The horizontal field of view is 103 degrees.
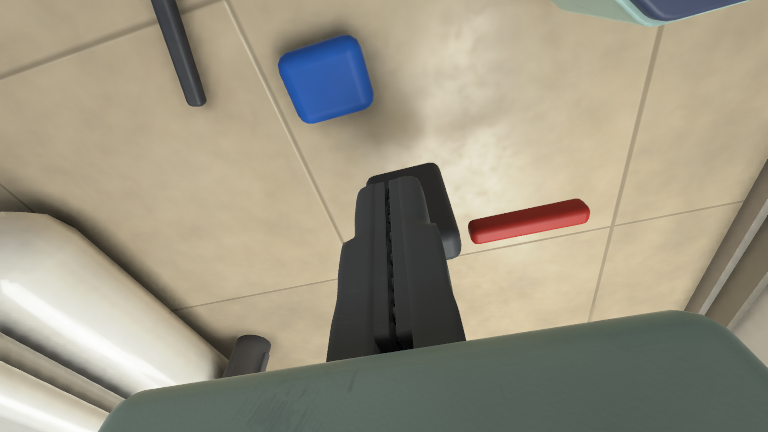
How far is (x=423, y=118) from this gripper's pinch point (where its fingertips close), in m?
0.435

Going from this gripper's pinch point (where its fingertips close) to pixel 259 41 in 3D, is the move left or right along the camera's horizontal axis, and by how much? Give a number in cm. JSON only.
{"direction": "left", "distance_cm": 19.0}

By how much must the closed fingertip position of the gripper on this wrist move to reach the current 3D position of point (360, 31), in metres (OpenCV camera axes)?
(-0.037, -0.251, 0.322)

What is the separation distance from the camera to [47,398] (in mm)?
528

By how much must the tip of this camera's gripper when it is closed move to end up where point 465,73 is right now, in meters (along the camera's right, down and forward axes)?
(0.128, -0.206, 0.359)

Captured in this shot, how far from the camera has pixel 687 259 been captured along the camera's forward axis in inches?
29.99

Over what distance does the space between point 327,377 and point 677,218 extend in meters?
0.917

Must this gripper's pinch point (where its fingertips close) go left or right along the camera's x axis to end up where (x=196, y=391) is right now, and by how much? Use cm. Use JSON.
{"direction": "left", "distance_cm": 3.0}

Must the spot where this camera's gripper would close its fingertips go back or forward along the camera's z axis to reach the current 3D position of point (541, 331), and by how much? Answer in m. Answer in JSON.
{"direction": "back", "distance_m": 0.093}

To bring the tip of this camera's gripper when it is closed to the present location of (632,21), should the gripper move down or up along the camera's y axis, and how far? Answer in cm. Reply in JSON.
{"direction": "up", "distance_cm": 14.5}

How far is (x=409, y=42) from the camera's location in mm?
465

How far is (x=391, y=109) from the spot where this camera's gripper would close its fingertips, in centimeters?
42.5

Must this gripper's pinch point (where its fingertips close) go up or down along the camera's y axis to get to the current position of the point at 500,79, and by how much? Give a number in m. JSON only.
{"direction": "up", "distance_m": 0.200}

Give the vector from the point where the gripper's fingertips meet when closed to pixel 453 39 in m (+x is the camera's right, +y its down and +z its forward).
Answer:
(0.102, -0.244, 0.330)

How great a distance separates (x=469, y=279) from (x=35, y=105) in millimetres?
924

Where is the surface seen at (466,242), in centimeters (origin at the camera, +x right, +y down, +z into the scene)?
(19.3, 6.2, 71.9)

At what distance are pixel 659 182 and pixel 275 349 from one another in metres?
1.107

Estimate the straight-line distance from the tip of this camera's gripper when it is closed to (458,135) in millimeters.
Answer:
461

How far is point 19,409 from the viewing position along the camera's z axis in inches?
19.60

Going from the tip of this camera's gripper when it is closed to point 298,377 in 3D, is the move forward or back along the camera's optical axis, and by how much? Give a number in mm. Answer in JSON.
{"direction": "back", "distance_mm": 90}
